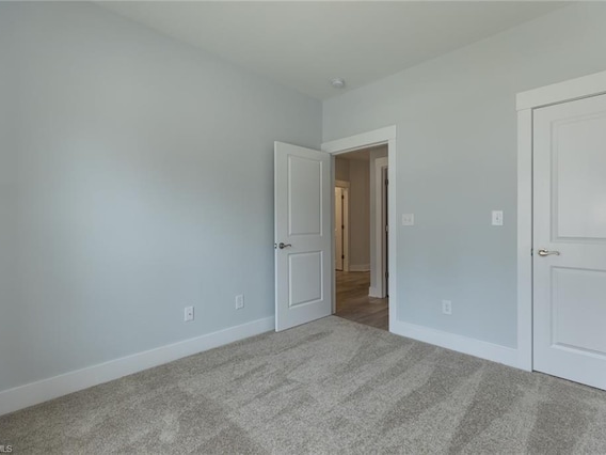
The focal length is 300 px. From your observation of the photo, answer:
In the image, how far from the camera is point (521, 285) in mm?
2241

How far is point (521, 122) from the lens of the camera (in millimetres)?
2225

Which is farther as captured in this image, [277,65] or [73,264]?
[277,65]

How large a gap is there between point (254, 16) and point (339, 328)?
9.42ft

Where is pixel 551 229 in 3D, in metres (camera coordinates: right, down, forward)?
(1.78, 0.01, 2.13)

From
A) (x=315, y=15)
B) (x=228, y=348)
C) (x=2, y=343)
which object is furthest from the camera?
(x=228, y=348)

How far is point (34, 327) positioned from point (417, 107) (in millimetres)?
3400

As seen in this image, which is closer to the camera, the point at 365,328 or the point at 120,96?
the point at 120,96

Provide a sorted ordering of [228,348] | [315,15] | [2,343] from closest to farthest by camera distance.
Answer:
[2,343]
[315,15]
[228,348]

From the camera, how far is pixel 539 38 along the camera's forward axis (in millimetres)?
2157

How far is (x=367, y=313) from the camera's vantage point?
374 centimetres

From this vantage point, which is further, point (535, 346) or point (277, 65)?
point (277, 65)

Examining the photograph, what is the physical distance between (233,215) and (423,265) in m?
1.86

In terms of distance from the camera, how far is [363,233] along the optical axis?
7.40m

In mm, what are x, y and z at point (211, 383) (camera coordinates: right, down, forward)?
(-631, 1086, 2109)

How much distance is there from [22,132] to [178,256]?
4.09ft

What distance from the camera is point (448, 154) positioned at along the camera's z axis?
2.64m

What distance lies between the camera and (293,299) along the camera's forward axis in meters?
3.25

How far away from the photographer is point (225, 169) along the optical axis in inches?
112

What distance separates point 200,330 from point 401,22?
2962mm

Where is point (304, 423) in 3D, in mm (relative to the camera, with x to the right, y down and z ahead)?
(10, 1082, 1669)

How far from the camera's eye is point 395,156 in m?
3.00

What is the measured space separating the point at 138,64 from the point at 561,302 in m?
3.56
